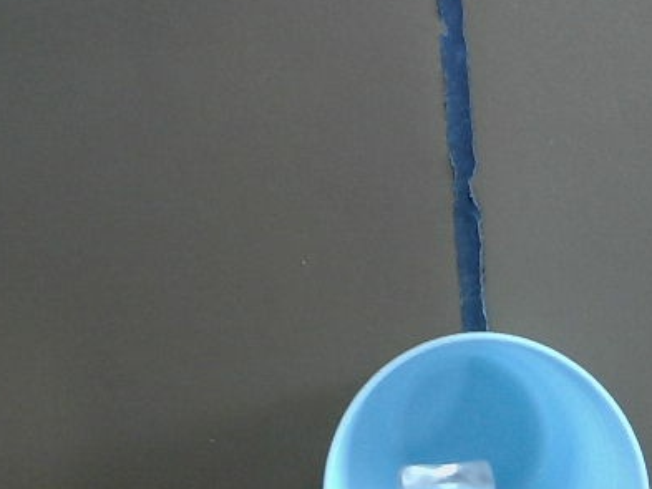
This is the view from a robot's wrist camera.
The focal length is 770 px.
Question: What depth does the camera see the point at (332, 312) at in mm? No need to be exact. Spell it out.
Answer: Two hundred seventy-six millimetres

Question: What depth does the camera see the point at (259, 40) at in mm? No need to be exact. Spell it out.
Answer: Two hundred eighty-five millimetres

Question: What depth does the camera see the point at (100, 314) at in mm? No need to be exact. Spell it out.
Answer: Two hundred eighty-seven millimetres

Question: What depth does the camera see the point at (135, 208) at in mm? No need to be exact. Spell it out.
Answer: Two hundred eighty-seven millimetres

